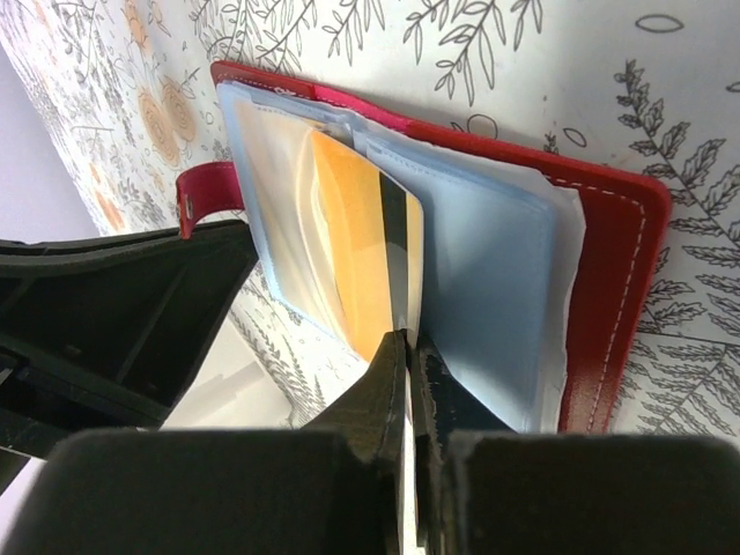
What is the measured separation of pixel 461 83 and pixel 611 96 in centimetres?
3.3

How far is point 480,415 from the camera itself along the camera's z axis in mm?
84

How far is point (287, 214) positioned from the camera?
0.175 m

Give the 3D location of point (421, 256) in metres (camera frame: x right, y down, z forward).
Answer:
(0.013, -0.005, 0.121)

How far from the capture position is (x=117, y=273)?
0.181 metres

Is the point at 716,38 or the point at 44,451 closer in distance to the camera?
the point at 716,38

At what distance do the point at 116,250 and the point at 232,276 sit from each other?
0.043 meters

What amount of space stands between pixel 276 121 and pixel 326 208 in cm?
3.1

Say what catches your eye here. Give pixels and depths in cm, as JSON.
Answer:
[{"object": "golden credit card", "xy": [360, 249], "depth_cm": 14.3}, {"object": "blue pockets", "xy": [487, 289], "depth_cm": 11.0}]

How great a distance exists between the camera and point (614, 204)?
0.086 m

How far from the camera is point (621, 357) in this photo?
0.100 metres

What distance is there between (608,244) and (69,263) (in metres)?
0.161

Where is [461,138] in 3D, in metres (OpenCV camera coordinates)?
(0.020, -0.030, 0.108)

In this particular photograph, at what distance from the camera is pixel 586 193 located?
8.8 centimetres

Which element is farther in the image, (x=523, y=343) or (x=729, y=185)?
(x=523, y=343)

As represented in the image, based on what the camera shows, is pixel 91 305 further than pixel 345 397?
Yes

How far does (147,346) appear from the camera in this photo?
189 mm

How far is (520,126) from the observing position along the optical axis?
3.86 inches
